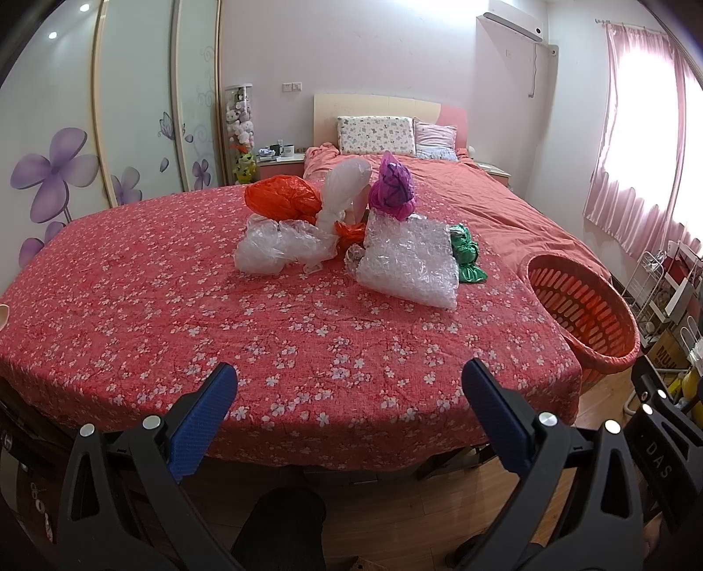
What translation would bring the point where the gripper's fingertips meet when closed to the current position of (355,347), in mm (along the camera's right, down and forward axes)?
(5, 19, 111)

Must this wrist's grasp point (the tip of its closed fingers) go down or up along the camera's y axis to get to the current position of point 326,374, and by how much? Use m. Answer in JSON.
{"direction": "down", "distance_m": 0.038}

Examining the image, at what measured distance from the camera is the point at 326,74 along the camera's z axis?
190.3 cm

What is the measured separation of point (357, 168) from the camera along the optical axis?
321 mm

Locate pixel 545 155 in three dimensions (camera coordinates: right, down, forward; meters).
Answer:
(2.321, -1.560, 2.317)

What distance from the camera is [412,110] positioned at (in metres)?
2.107

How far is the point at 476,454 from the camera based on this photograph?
71.8 centimetres

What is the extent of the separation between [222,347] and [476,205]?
4.824ft

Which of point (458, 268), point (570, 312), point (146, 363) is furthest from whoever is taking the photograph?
point (570, 312)

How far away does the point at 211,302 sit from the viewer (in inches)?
10.87

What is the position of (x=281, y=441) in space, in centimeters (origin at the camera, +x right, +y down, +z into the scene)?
(-5.4, 12.3, 18.6)

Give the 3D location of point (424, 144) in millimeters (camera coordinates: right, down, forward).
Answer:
(677, -1297, 2169)

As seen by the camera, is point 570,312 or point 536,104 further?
point 536,104

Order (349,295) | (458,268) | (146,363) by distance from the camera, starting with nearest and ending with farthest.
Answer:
(146,363) < (349,295) < (458,268)

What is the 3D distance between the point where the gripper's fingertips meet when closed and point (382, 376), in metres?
0.099

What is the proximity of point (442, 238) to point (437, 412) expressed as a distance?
0.197 metres

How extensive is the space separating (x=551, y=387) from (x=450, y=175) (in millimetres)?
1923

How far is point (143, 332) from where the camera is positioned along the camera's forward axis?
23.1cm

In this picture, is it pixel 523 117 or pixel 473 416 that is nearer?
pixel 473 416

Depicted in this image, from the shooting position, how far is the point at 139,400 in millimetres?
170

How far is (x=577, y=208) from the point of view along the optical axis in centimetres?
201.7

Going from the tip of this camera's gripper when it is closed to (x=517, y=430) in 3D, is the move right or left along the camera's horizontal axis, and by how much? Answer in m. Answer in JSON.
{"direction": "right", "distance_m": 0.050}

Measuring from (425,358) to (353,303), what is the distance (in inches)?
3.84

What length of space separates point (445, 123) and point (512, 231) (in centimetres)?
176.9

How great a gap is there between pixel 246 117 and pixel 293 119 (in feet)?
1.494

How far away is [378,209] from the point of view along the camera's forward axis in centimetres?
32.4

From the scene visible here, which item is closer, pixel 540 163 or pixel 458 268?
pixel 458 268
